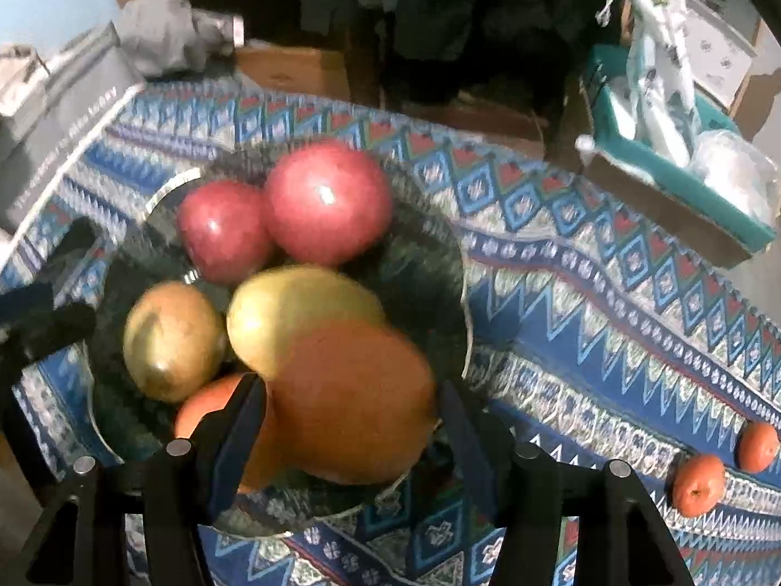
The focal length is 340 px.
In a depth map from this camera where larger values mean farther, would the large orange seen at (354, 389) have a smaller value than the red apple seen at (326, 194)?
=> yes
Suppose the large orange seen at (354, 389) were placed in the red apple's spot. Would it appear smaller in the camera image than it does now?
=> yes
